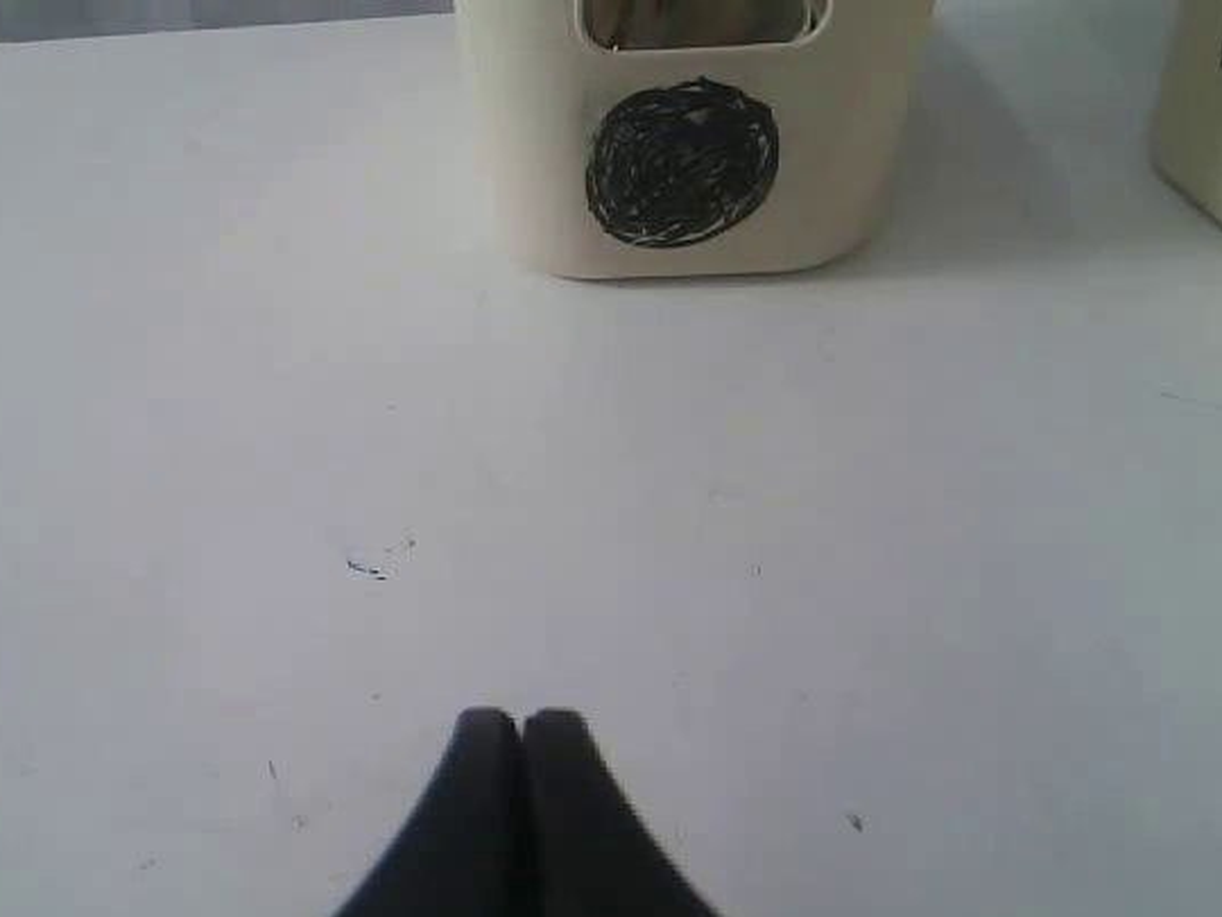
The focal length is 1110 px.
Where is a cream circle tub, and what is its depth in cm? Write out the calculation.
Pixel: (691, 227)
Edge pixels: (476, 139), (897, 139)
Apparent size = 897 - 476 = 421 px
Actual size: about 13.9 cm
Distance from the camera = focal length * actual size / apparent size = 1110 * 13.9 / 421 = 36.6 cm
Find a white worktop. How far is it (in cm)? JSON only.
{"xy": [127, 453], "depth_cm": 34.8}
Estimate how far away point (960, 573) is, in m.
0.292
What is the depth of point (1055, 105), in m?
0.498
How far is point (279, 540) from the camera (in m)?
0.315
